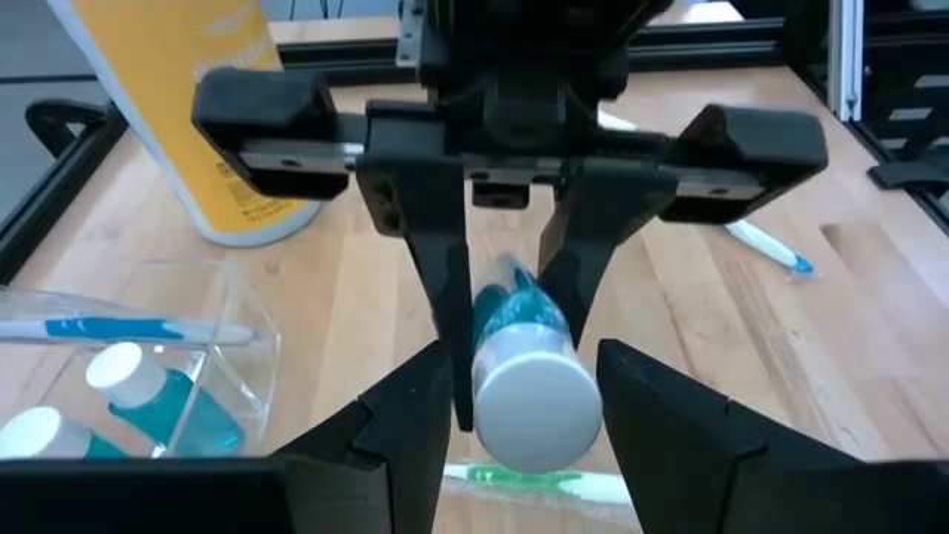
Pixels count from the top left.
Suppose wrapping paper unrolled sideways across the frame reached the toothbrush at (792,260) first and the small blue bottle at (146,390) second. Which edge, right or left, did it start at?
Right
Scanning the photo from top to bottom, which of the small blue bottle at (146,390) or the toothbrush at (792,260) would you reach first?
The toothbrush
Scanning the photo bottom row first and moving up, which gets encountered later, the small blue bottle at (146,390) or the toothbrush at (792,260)?
The toothbrush
Which would survive longer if the image were gradually cropped from the right: the toothbrush at (792,260) or the small blue bottle at (146,390)?
The small blue bottle
Towing the small blue bottle at (146,390) and the toothbrush at (792,260) away from the lens together, is the small blue bottle at (146,390) the trailing one?
Yes
